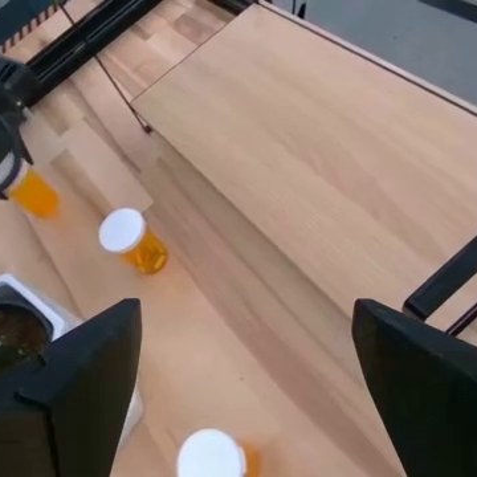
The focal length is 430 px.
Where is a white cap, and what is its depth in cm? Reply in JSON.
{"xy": [210, 457], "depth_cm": 28.3}
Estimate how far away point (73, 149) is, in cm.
57.6
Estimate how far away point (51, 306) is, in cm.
30.3
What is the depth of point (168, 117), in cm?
47.5
